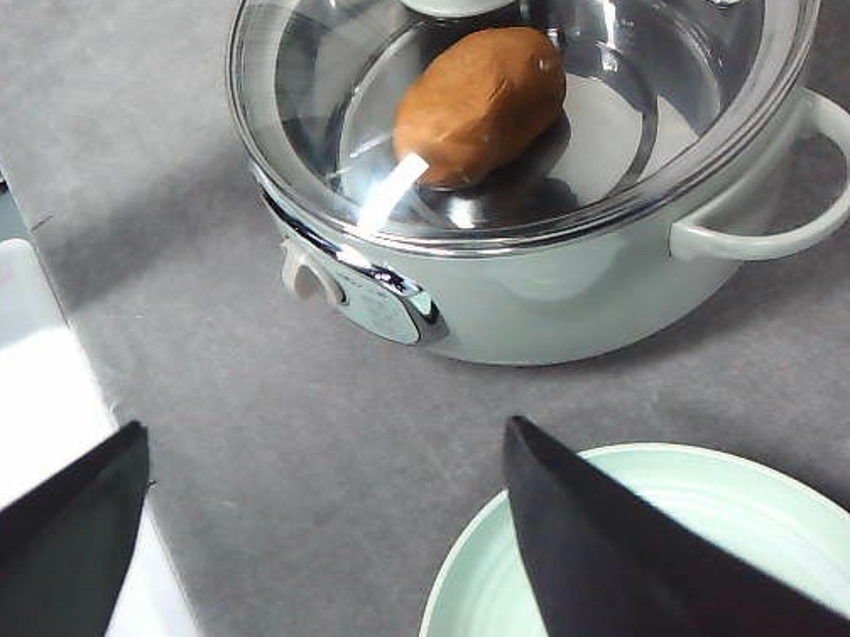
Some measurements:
> What does the potato measure across? No need to be exact.
A grasp on the potato requires a jaw opening of about 8 centimetres.
> At what distance from the camera does the potato appear? No need to be exact.
The scene depth at the potato is 34 centimetres.
